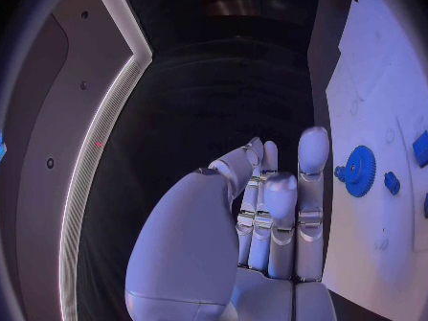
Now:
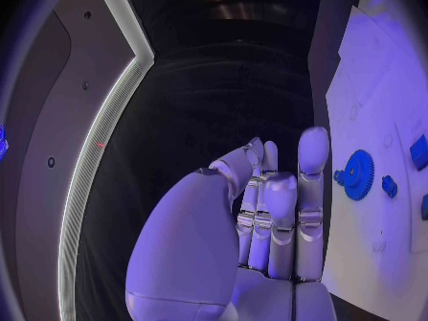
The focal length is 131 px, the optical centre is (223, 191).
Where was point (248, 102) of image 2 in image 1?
[247, 98]
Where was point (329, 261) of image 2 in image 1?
[330, 258]
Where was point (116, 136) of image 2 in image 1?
[115, 135]
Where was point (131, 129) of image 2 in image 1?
[130, 128]
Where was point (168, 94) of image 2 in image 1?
[166, 92]
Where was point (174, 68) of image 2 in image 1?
[173, 66]
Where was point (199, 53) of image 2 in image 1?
[198, 50]
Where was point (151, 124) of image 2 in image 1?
[150, 122]
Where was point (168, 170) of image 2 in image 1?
[167, 168]
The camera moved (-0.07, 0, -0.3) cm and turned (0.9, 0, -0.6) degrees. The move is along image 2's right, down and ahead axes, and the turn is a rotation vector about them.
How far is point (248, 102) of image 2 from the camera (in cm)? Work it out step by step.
Same point in image 1: (247, 98)
Lens distortion: too large to triangulate
Estimated depth ≈ 74.0 cm
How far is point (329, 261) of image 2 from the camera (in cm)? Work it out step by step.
Same point in image 1: (330, 258)
Lens distortion: too large to triangulate
Estimated depth ≈ 17.9 cm
